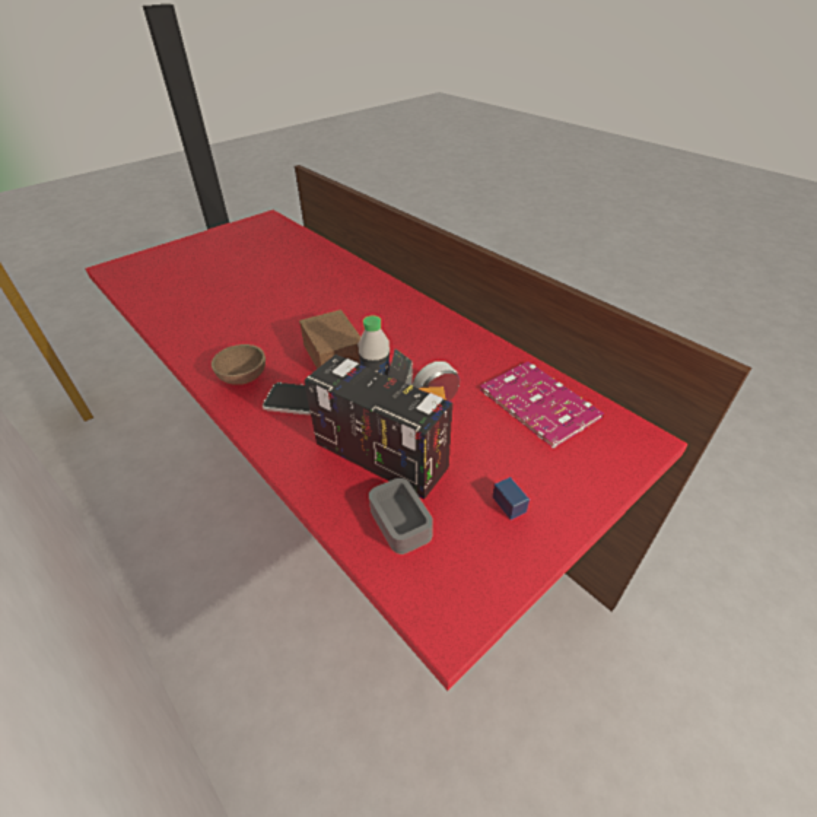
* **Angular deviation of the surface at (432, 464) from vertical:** 0°
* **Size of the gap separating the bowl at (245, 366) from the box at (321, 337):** 8.8 centimetres
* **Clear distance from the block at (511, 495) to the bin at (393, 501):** 11.3 centimetres
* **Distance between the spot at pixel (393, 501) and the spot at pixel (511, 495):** 17.8 centimetres
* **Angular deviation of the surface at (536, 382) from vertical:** 90°
